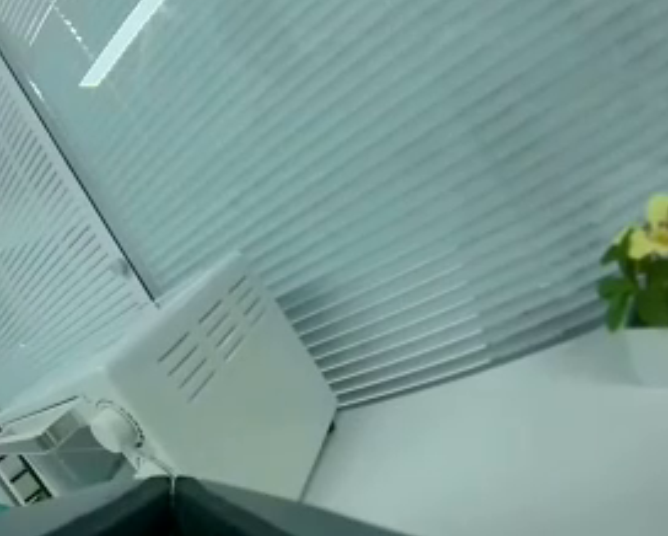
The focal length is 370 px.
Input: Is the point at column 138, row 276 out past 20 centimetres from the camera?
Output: Yes
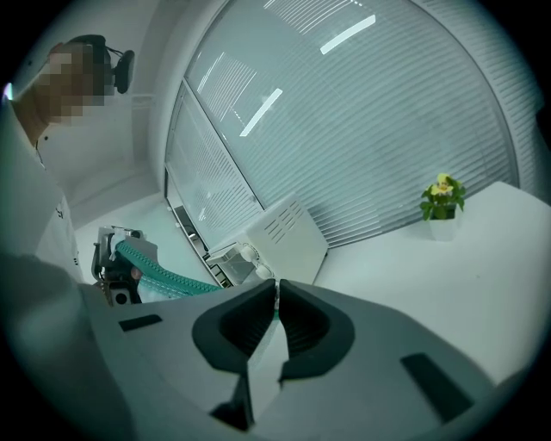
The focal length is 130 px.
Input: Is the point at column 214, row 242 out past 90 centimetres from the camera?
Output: Yes
